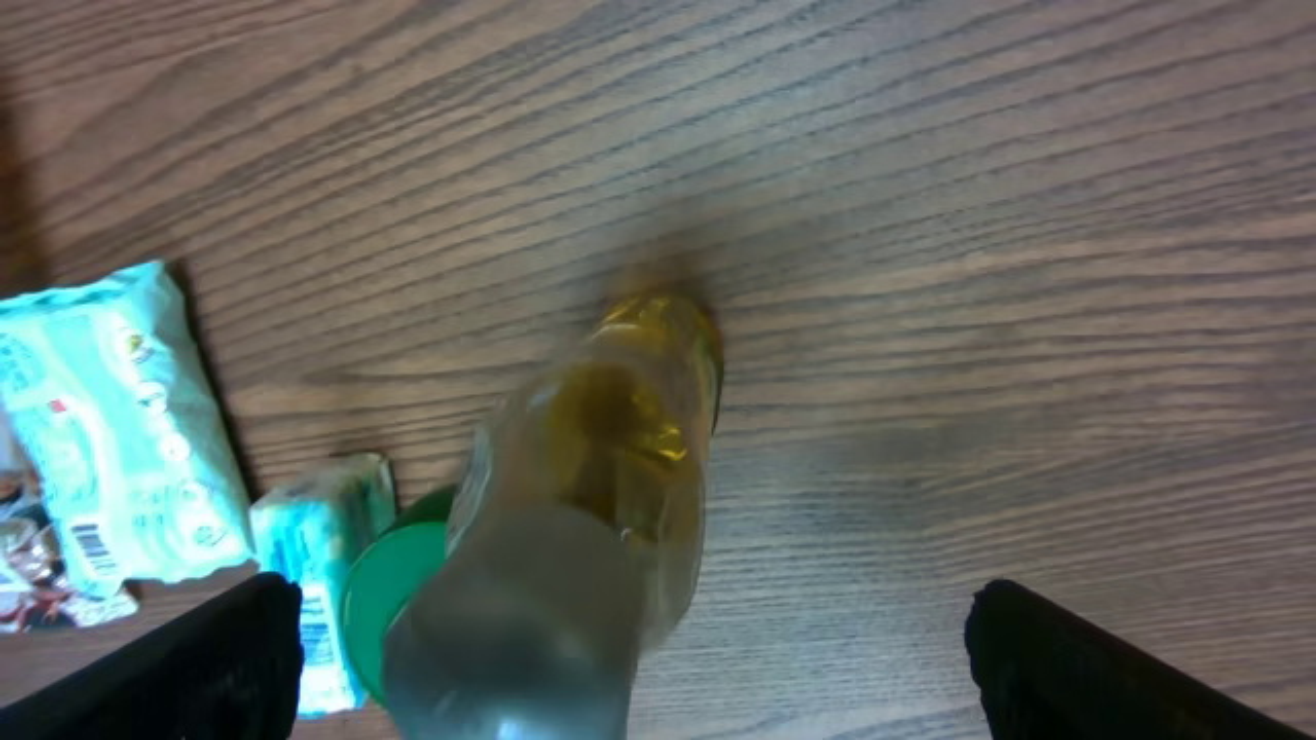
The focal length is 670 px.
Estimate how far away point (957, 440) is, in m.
0.227
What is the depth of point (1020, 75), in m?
0.201
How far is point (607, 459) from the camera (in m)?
0.107
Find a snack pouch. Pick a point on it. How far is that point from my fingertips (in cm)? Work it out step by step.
Where the fingertips would meet: at (650, 612), depth ≈ 9.5 cm
Snack pouch: at (107, 399), depth ≈ 23.5 cm
Forward = object depth − fingertip depth = 23.5 − 9.5 = 14.0 cm
Right of the fingertips ≈ -19.3 cm
Down from the fingertips ≈ -2.3 cm
Total distance = √(forward² + right² + down²) = √(14.0² + (-19.3)² + (-2.3)²) = 24.0 cm
